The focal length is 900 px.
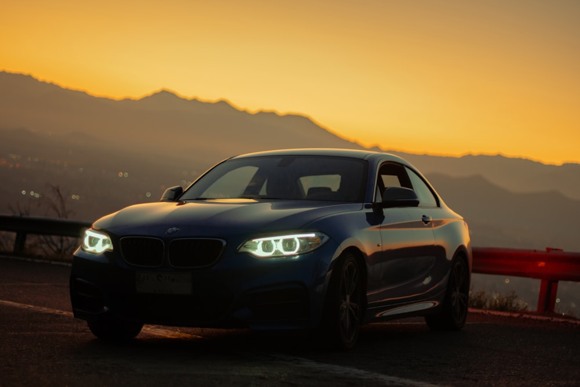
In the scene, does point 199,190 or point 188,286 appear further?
point 199,190

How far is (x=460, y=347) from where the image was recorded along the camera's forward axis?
25.6ft

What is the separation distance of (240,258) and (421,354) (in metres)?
1.92

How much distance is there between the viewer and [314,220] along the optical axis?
6.43 metres

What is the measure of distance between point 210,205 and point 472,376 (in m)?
2.33

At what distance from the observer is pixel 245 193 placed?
771 cm

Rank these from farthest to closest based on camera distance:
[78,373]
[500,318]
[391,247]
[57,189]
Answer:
[57,189] > [500,318] > [391,247] > [78,373]

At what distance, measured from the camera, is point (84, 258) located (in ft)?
21.8

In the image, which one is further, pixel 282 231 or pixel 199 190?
pixel 199 190

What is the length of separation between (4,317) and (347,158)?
131 inches

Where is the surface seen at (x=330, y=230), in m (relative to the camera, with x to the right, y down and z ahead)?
(0.29, 0.26, 6.46)

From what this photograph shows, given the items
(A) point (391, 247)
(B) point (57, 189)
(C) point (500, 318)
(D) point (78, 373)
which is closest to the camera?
(D) point (78, 373)

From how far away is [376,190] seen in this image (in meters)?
7.88

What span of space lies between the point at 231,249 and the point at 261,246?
0.20m

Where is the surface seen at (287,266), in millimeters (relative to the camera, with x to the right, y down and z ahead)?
(-14, 492, 6082)

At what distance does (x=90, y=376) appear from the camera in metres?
5.28

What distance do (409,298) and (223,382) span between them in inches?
125

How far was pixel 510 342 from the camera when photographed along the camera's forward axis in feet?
28.0

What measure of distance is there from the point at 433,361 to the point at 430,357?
0.86 ft

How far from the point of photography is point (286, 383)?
17.2ft

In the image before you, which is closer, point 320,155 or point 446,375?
point 446,375

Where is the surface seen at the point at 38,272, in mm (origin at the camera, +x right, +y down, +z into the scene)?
(-3853, 1218, 13844)

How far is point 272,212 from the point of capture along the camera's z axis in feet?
21.6
